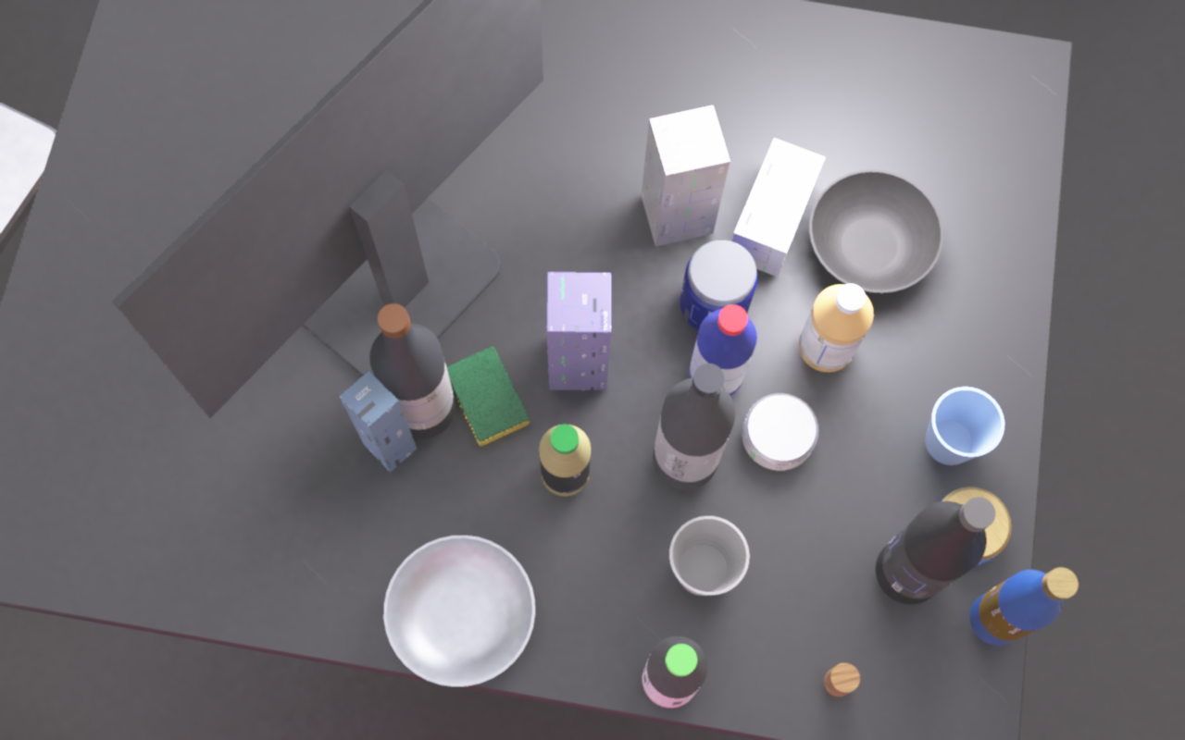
<question>The surface at (186,298) or the box located at (683,175): which one is farther away from the camera?
Options: the surface at (186,298) | the box located at (683,175)</question>
<answer>the box located at (683,175)</answer>
<question>Please tell me the depth of the sponge located at (487,396) as seen from the camera.
Options: 5.5 ft | 1.8 ft | 3.2 ft | 9.5 ft</question>
<answer>5.5 ft</answer>
<question>Tell me how far into the scene the bottle located at (726,345) sits, measured from the camera.
Options: 1.3 ft | 5.1 ft | 10.1 ft | 2.6 ft</question>
<answer>5.1 ft</answer>
<question>I want to know how far the surface at (449,158) is from the bottle located at (726,345).
Options: 0.6 ft | 1.2 ft | 0.3 ft</question>
<answer>1.2 ft</answer>
<question>What's the camera depth reading for the surface at (779,396)?
Options: 9.4 ft | 16.2 ft | 5.5 ft | 3.2 ft</question>
<answer>5.5 ft</answer>
<question>How far does the camera sit from the surface at (545,289)?
Options: 2.7 ft | 4.0 ft | 8.3 ft | 5.7 ft</question>
<answer>5.7 ft</answer>
